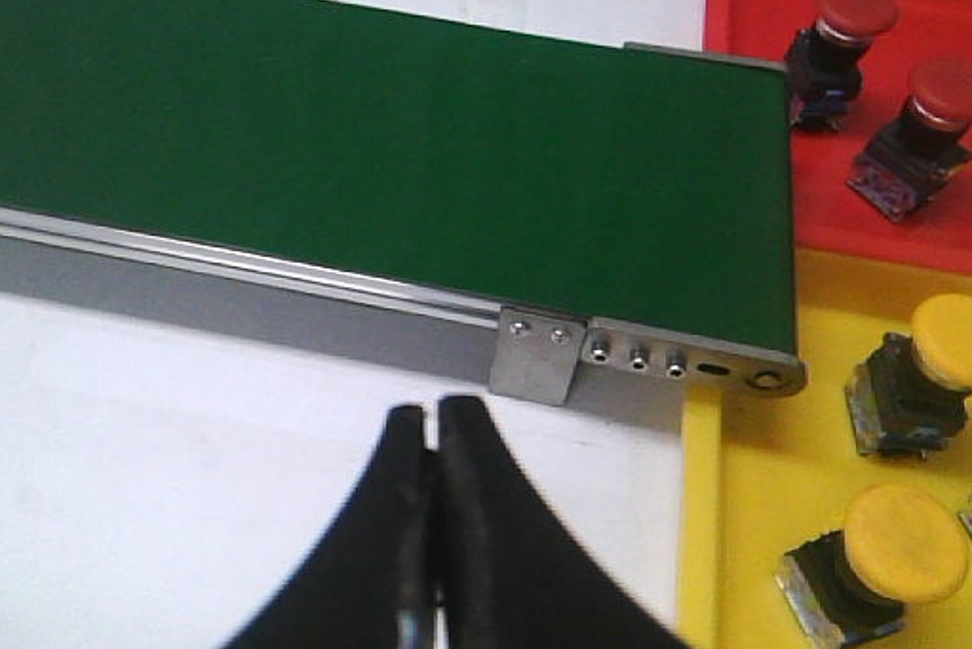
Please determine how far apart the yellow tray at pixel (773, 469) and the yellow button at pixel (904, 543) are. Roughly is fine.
From the yellow tray at pixel (773, 469) to the yellow button at pixel (904, 543) it is 9 centimetres.
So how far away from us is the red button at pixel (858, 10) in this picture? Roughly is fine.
The red button at pixel (858, 10) sits 45 centimetres from the camera.
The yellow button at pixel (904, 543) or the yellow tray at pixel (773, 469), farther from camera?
Seen from the camera, of the yellow button at pixel (904, 543) and the yellow tray at pixel (773, 469) the further one is the yellow tray.
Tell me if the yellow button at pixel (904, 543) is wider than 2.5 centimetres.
yes
